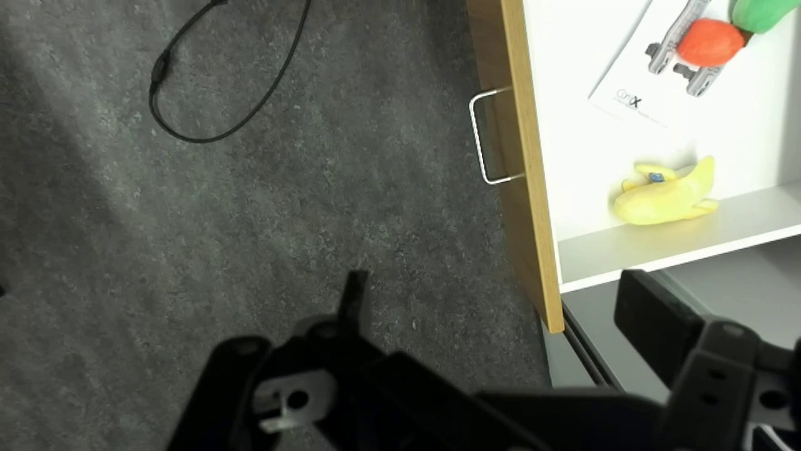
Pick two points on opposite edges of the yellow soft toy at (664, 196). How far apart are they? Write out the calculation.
True size ≈ 7.2 cm
Edges: (661, 165), (667, 222)
Apparent size = √((667 − 661)² + (222 − 165)²) = 57 px
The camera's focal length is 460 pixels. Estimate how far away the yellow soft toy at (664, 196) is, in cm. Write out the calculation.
Distance from the camera = focal length × true size ÷ apparent size = 460 × 7.2 ÷ 57 = 58.1 cm
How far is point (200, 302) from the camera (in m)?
1.556
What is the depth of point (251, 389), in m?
0.095
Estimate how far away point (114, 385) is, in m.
1.686
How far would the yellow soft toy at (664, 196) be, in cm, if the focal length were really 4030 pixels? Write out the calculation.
Distance from the camera = focal length × true size ÷ apparent size = 4030 × 7.2 ÷ 57 = 509.1 cm
